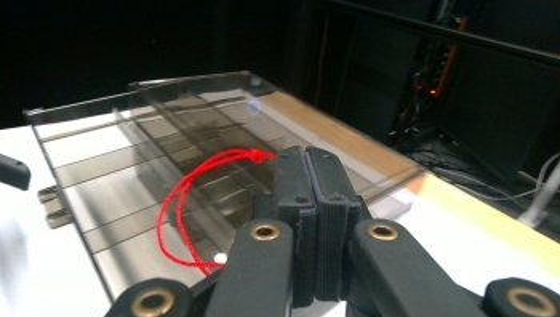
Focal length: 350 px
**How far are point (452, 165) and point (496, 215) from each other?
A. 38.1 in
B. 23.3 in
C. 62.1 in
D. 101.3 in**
C

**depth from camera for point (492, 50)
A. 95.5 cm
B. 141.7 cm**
A

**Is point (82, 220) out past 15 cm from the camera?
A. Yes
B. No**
A

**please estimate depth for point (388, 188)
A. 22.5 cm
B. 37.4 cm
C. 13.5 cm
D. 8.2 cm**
A

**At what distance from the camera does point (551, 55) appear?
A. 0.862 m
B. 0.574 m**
A

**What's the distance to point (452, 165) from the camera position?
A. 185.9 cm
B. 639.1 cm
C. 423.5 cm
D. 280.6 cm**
A

